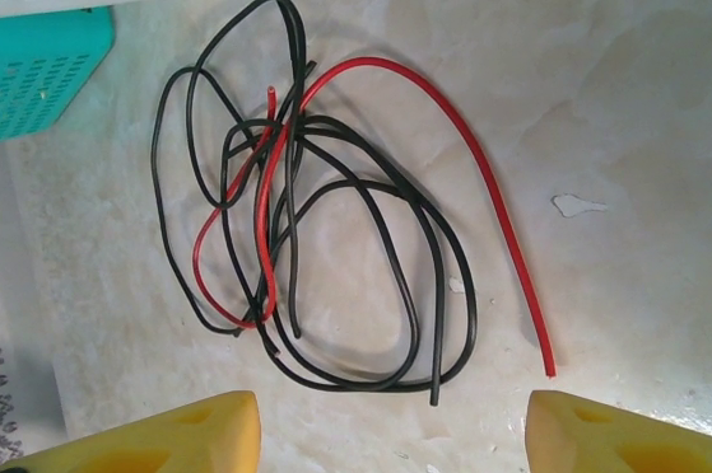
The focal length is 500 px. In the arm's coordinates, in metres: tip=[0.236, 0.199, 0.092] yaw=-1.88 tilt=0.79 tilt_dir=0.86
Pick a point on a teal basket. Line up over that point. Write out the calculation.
Teal basket: at (40, 56)
Going straight down, the gripper lands at: (577, 306)
Gap right in the picture ≈ -0.322 m
Gap up in the picture ≈ 0.104 m
Picture right, in the arm's axes = (cos(yaw), sin(yaw)) = (cos(-1.88), sin(-1.88)) = (-0.304, -0.953)
Picture up, in the arm's axes = (-sin(yaw), cos(yaw)) = (0.953, -0.304)
Move = gap right × picture right + gap up × picture up = -0.322 × (-0.304, -0.953) + 0.104 × (0.953, -0.304) = (0.197, 0.275) m
New position = tip + move = (0.236, 0.199) + (0.197, 0.275) = (0.433, 0.474) m
Length of the move = √(0.197² + 0.275²) = 0.338 m
Lined up already (within 0.02 m)? 0.338 ≥ 0.02, so no
